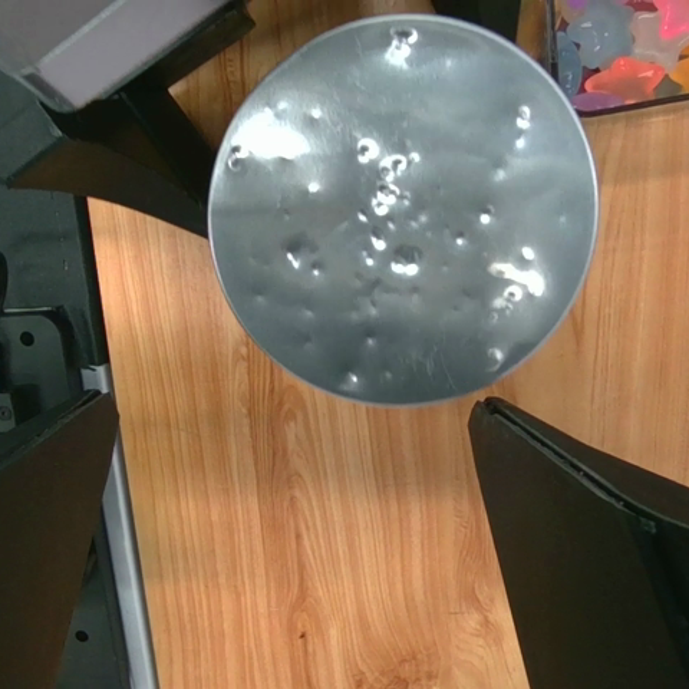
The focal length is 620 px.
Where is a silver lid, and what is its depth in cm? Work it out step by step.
Location: (404, 185)
Edges: (264, 350), (543, 71)
Size in the image = √((543 - 264)² + (350 - 71)²) = 395 px
Actual size ≈ 8.3 cm
Depth = focal length × actual size / size in the image = 620 × 8.3 / 395 = 13.0 cm
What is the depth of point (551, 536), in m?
0.103
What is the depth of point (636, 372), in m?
0.235
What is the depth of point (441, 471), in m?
0.254
